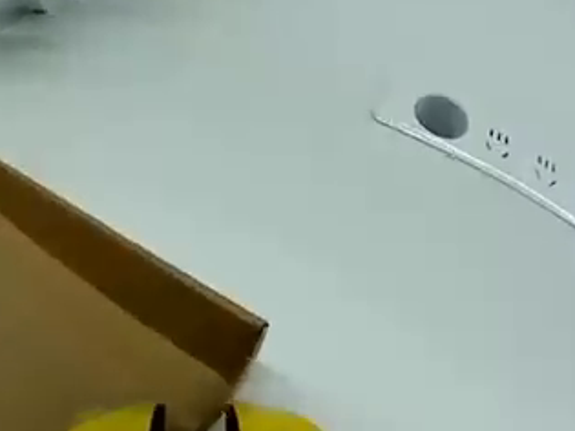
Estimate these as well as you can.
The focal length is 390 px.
Question: Who's farther from the camera here, the surface at (347,117) or the surface at (207,232)?
Answer: the surface at (347,117)

Question: How far from the camera would you say the surface at (360,409) is, in mm?
Answer: 162 millimeters

Question: Calculate the distance from the table at (373,24) to the surface at (207,232). [mm]
Answer: 236 millimeters

